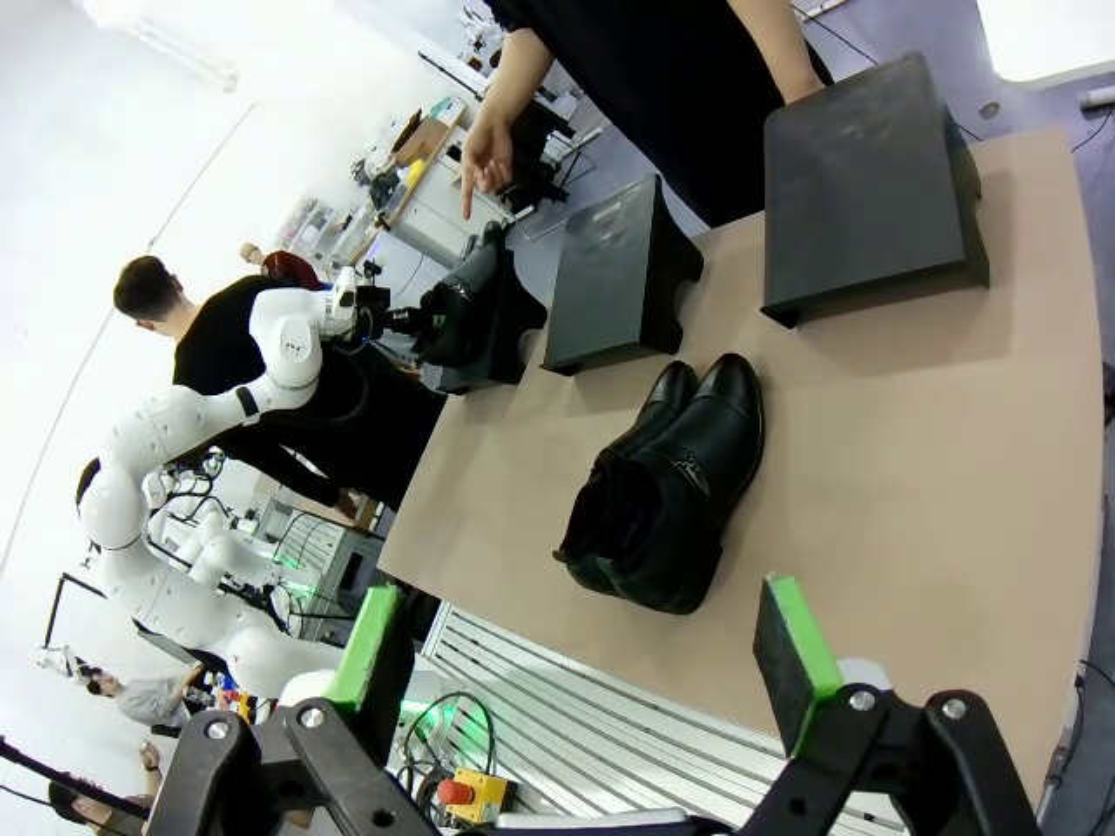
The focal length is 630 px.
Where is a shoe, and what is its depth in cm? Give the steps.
Position in the image: (687, 478)
Endpoints: (631, 456), (738, 500)
Size in the image = √((738 − 631)² + (500 − 456)²) = 116 px
True size ≈ 10.9 cm
Distance = focal length × true size ÷ size in the image = 630 × 10.9 ÷ 116 = 59.2 cm
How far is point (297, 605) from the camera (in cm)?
203.2
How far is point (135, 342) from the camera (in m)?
4.280
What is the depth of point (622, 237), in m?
0.812
